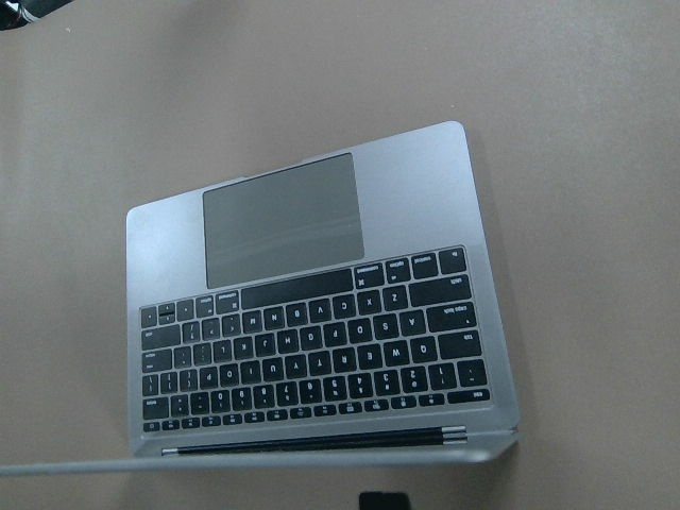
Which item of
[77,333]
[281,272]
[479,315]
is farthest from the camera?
[77,333]

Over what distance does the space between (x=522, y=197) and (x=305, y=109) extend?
189 millimetres

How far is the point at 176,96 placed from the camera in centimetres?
46.4

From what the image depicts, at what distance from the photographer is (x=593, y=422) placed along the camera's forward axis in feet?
0.974

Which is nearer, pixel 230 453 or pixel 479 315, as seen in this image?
pixel 479 315

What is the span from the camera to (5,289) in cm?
50.1

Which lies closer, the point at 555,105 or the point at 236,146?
the point at 555,105

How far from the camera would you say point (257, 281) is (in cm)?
38.8

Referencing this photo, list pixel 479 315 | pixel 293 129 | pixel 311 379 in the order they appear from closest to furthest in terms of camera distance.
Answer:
pixel 479 315, pixel 311 379, pixel 293 129

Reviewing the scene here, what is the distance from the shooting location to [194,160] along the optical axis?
0.442m

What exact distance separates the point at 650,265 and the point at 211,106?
0.368m

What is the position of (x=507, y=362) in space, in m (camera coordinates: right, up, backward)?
(0.107, -0.070, -0.314)

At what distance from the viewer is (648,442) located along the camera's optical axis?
0.285m

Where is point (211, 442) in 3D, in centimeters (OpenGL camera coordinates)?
(-9.9, -14.6, -37.9)

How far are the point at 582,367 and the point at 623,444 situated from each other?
0.048 meters

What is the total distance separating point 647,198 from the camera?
308mm

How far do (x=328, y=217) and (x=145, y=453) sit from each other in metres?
0.244

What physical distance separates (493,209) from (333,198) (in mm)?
119

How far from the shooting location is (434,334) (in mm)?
333

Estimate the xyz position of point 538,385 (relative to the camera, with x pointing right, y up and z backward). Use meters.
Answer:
(0.126, -0.084, -0.311)

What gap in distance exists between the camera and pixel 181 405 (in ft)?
1.289

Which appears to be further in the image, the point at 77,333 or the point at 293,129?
the point at 77,333

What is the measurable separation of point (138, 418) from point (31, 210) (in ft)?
0.848
